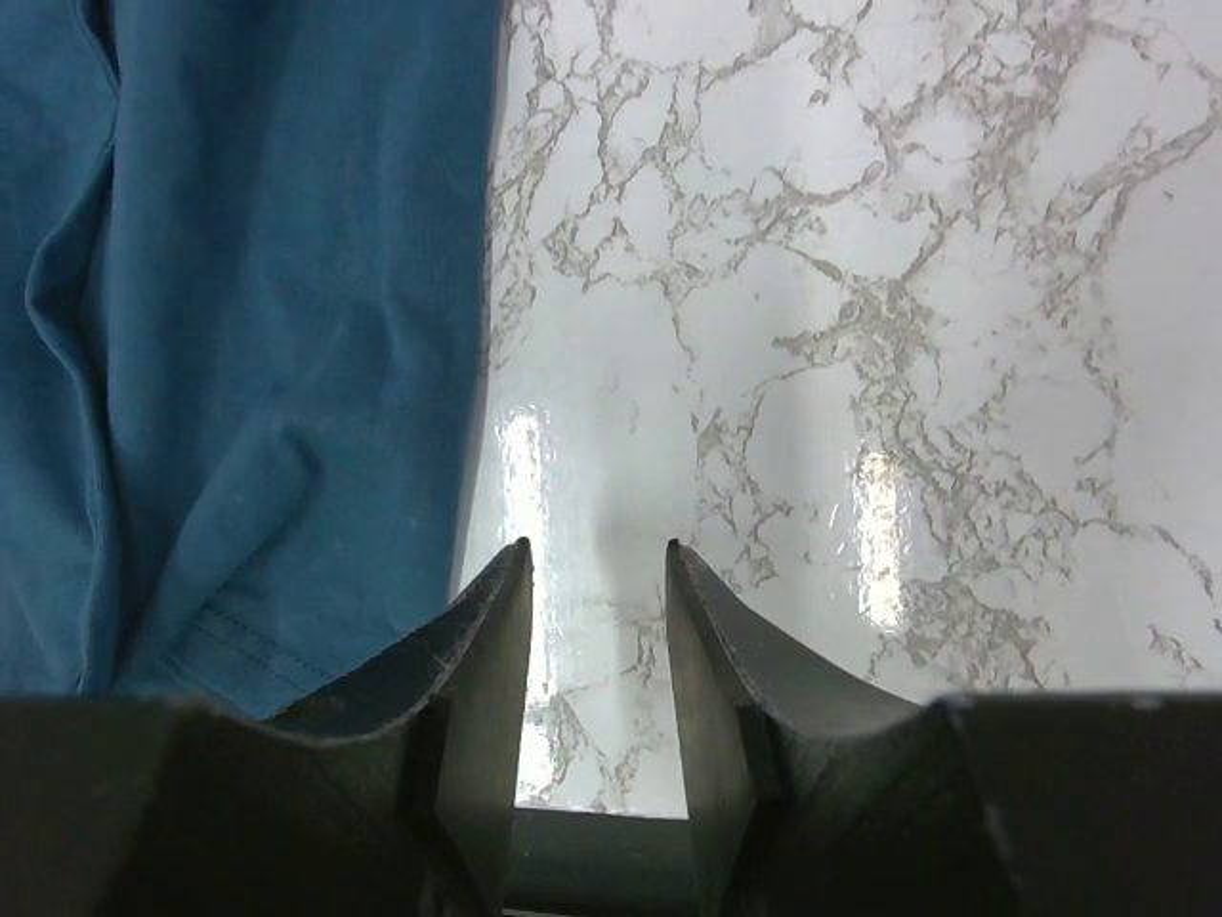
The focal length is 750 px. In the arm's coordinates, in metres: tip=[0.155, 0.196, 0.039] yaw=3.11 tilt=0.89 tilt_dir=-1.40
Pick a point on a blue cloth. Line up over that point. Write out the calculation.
Blue cloth: at (243, 180)
Going straight down, the gripper lands at: (629, 547)
Gap right in the picture ≈ -0.096 m
Gap up in the picture ≈ 0.093 m
Picture right, in the arm's axes = (cos(yaw), sin(yaw)) = (cos(3.11), sin(3.11)) = (-1.000, 0.032)
Picture up, in the arm's axes = (-sin(yaw), cos(yaw)) = (-0.032, -1.000)
Move = gap right × picture right + gap up × picture up = -0.096 × (-1.000, 0.032) + 0.093 × (-0.032, -1.000) = (0.093, -0.096) m
Goal = tip + move = (0.155, 0.196) + (0.093, -0.096) = (0.248, 0.100) m
Distance to move = √(0.093² + (-0.096)²) = 0.134 m
Lined up before moving (within 0.02 m)? 0.134 ≥ 0.02, so no
